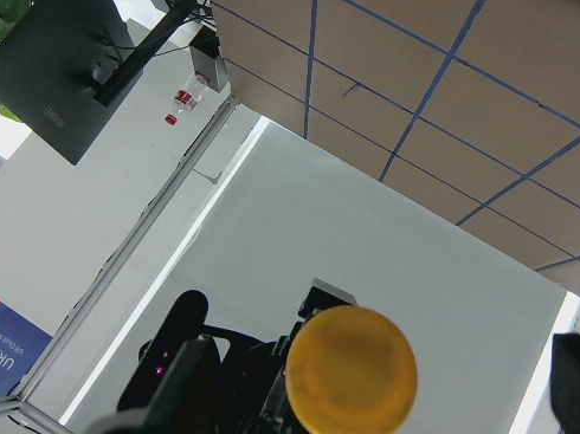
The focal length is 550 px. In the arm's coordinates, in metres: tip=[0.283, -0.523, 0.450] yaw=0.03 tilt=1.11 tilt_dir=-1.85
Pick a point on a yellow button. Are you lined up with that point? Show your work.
Yellow button: at (352, 366)
Spot straight below the gripper: above the picture
Offset right in the picture ≈ -0.006 m
Offset up in the picture ≈ -0.017 m
Picture right, in the arm's axes = (cos(yaw), sin(yaw)) = (cos(0.03), sin(0.03)) = (1.000, 0.030)
Picture up, in the arm's axes = (-sin(yaw), cos(yaw)) = (-0.030, 1.000)
Move = offset right · picture right + offset up · picture up = -0.006 · (1.000, 0.030) + (-0.017) · (-0.030, 1.000) = (-0.005, -0.017) m
New position = tip + move = (0.283, -0.523) + (-0.005, -0.017) = (0.278, -0.540) m
Distance to move = √((-0.005)² + (-0.017)²) = 0.018 m
Lined up (within 0.02 m)? 0.018 < 0.02, so yes
